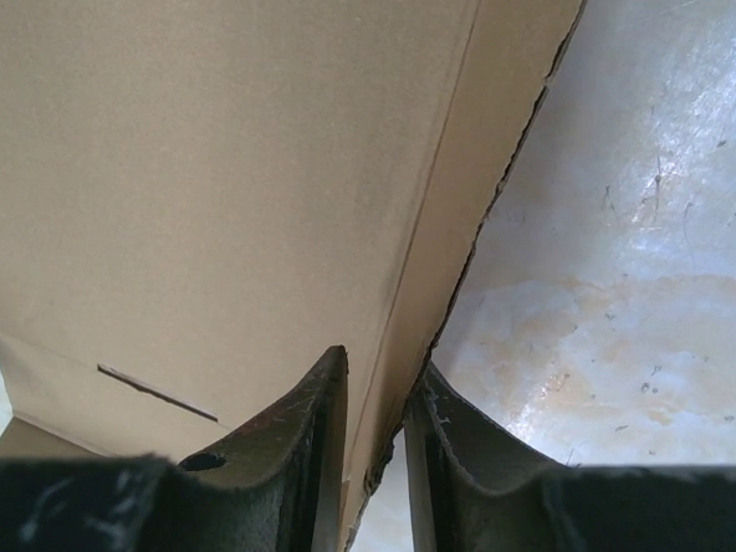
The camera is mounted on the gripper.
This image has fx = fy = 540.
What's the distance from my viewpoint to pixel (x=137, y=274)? 202 millimeters
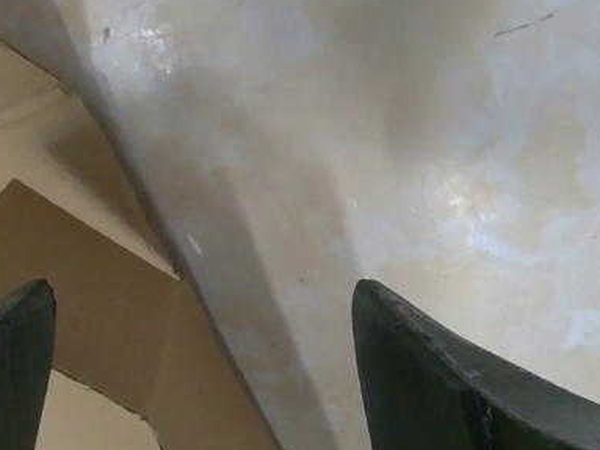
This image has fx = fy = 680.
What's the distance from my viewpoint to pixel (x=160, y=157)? 197 millimeters
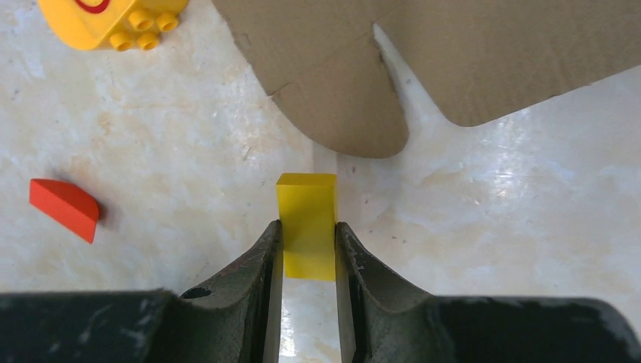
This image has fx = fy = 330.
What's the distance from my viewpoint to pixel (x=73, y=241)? 263 millimeters
